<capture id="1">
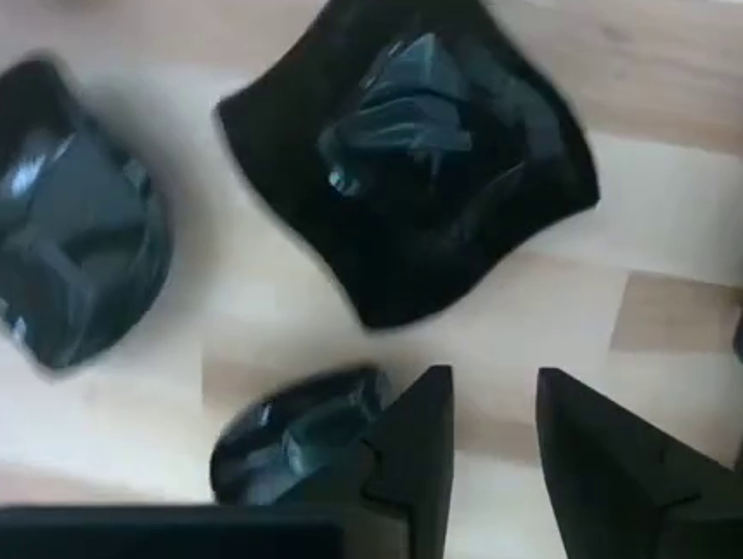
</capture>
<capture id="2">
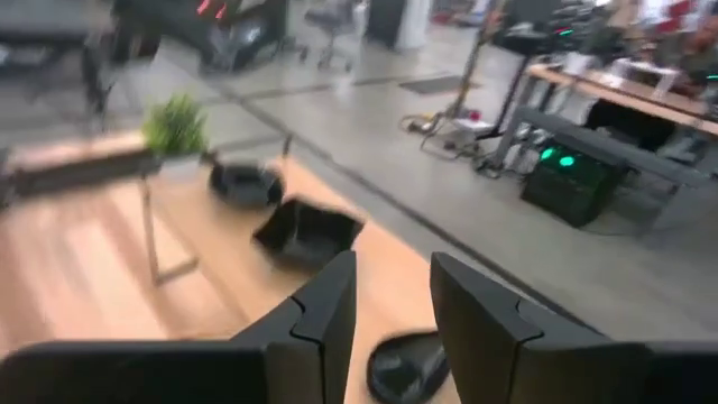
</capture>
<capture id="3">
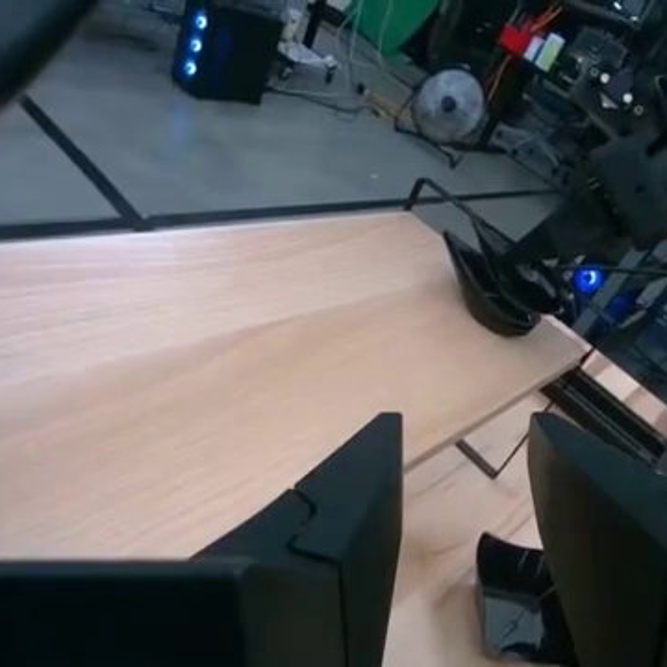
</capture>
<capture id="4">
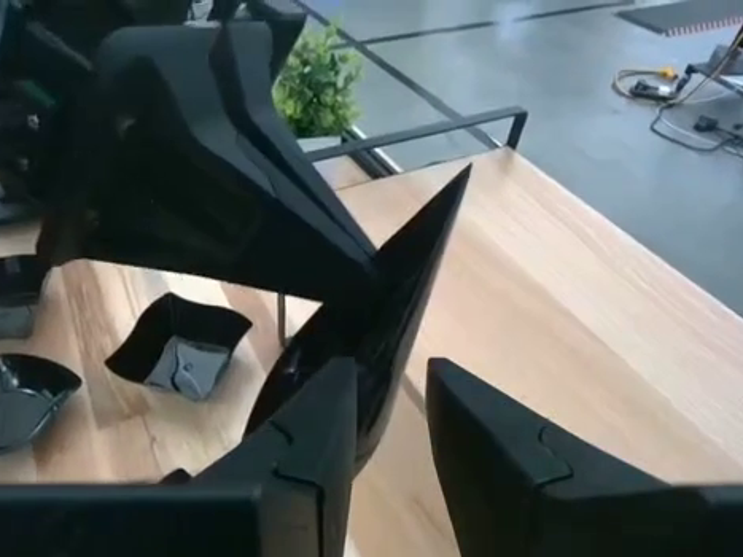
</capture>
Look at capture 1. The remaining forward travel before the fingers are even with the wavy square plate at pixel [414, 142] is 2.6 inches.
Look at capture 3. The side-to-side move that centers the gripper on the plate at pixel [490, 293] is 1.6 inches to the right.
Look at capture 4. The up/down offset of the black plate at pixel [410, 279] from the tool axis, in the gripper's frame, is 0.7 inches up.
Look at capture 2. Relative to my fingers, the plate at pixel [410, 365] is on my right.
